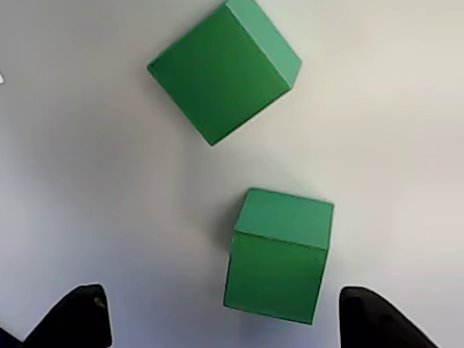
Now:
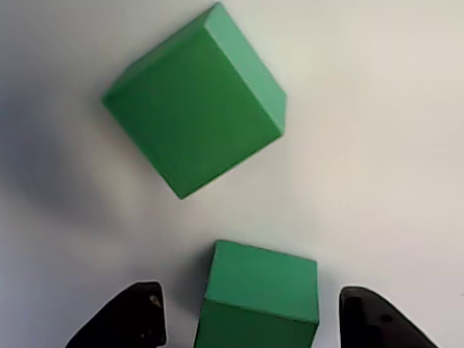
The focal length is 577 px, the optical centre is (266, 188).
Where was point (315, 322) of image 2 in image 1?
[326, 248]
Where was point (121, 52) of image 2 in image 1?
[165, 30]
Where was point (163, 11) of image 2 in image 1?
out of view
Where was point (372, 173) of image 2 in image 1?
[376, 124]
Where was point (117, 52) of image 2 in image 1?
[162, 30]
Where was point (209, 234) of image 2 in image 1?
[241, 181]
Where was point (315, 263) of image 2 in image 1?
[332, 205]
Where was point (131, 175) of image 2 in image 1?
[176, 132]
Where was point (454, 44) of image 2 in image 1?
[436, 14]
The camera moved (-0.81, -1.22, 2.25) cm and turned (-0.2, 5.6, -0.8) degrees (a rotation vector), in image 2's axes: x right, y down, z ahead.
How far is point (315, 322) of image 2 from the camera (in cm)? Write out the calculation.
In image 1: (326, 248)
Lens distortion: small
Without the rotation = (326, 248) rotated by (0.2, -5.6, 0.8) degrees = (269, 246)
Shift in y = 246 - 322 = -76 px
Pixels from centre = 246 - 188 = 58 px
Depth = (focal length * move down - pixels from centre * move ahead) / shift = (577 * (-1.22) - 58 * 2.25) / (-76) = (-703.94 - 130.5) / (-76) = -834.44 / (-76) = 11.0 cm
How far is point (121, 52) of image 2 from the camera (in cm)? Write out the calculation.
In image 1: (165, 30)
Lens distortion: too large to triangulate
Depth ~ 10.5 cm
